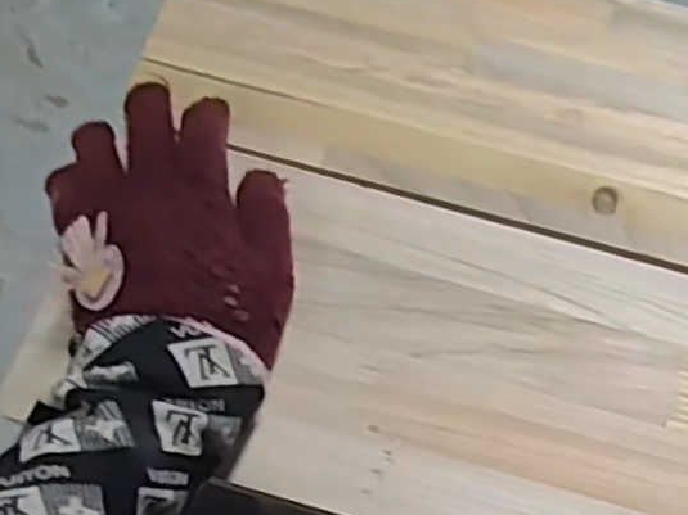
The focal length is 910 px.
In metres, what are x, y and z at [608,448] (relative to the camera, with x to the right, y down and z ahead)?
(0.123, 0.089, 0.400)

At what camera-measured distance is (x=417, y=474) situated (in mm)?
404

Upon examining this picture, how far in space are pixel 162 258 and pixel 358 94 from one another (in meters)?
0.143

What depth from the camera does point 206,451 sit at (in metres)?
0.376

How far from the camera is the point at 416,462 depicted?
40.5 centimetres

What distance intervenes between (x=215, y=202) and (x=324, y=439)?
11.9cm

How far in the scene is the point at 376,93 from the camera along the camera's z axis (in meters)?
0.481

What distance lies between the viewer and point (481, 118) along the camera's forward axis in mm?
465

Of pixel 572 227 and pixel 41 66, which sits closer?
pixel 572 227

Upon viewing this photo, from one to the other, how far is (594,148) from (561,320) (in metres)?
0.095

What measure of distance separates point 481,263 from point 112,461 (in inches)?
7.71

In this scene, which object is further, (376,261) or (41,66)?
(41,66)

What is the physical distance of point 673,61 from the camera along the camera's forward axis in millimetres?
474

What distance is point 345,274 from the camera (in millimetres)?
444

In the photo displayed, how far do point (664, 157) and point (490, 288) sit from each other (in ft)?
0.374

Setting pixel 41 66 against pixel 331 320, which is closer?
pixel 331 320

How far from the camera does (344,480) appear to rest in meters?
0.402

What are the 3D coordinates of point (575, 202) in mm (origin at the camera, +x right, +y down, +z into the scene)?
(118, -27, 446)

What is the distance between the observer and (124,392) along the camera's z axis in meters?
0.362

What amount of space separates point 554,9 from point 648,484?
25.8 cm

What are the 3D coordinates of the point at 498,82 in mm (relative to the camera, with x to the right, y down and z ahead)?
(83, -90, 477)
